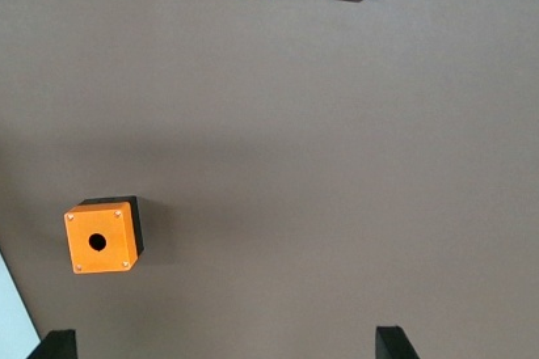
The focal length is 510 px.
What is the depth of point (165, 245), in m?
0.674
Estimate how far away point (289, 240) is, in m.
0.664
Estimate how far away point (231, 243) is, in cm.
66.9
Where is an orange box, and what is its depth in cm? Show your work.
Position in the image: (104, 226)
Edge pixels: (68, 239), (140, 232)
Span in the image = √((140 − 68)² + (239 − 232)²) = 72 px
True span ≈ 8.6 cm
Distance from the camera = focal length × true span ÷ span in the image = 510 × 8.6 ÷ 72 = 60.9 cm
